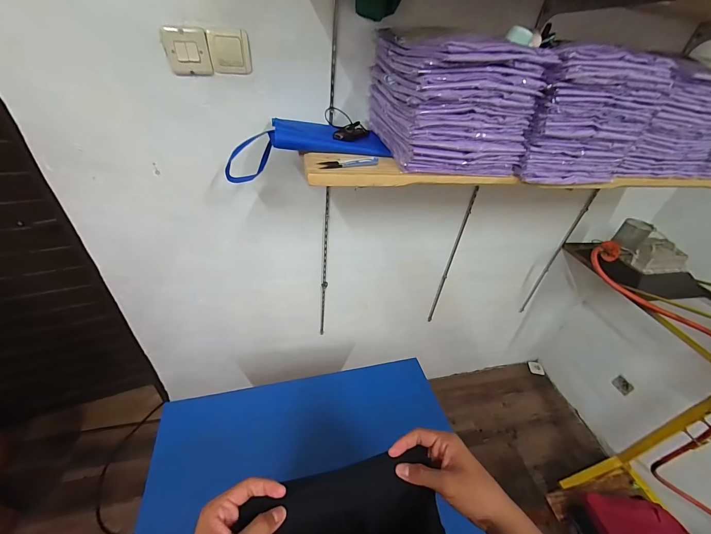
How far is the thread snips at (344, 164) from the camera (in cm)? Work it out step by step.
Opposite edges: (320, 166), (379, 160)
Real size ≈ 11.3 cm
Size in pixels = √((379 − 320)² + (166 − 160)²) = 59 px
Focal length ≈ 300 px
Depth = focal length × real size / size in pixels = 300 × 11.3 / 59 = 57.5 cm
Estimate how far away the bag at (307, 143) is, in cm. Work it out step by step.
Opposite edges: (224, 172), (383, 143)
Real size ≈ 36.0 cm
Size in pixels = √((383 − 224)² + (172 − 143)²) = 162 px
Depth = focal length × real size / size in pixels = 300 × 36.0 / 162 = 66.7 cm
